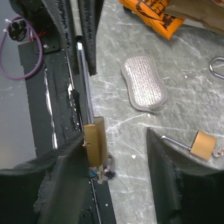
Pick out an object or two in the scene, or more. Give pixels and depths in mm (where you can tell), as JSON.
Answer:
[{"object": "brass padlock", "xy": [94, 140], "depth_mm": 112}, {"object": "ring", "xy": [99, 172]}, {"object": "marble table", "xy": [182, 107], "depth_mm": 448}]

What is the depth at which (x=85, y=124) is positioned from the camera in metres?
0.11

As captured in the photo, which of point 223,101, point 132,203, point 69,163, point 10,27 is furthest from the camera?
point 10,27

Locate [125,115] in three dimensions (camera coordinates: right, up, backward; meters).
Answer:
(0.034, -0.010, -0.458)

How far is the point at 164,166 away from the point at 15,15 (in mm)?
641

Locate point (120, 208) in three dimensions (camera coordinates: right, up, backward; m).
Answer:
(0.021, -0.216, -0.412)

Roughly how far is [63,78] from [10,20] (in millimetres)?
246

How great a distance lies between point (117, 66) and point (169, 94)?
6.17 inches

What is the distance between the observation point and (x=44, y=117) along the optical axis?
47.4 centimetres

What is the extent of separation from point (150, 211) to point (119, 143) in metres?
0.17

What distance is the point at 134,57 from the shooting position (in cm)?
47.2

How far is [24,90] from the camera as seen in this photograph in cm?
49.7

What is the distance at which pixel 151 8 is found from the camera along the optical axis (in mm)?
451

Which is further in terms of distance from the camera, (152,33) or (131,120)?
(152,33)

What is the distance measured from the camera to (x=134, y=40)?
0.50m

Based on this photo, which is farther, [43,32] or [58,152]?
[43,32]

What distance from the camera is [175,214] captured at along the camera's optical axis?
0.07m

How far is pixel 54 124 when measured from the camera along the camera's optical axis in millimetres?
468
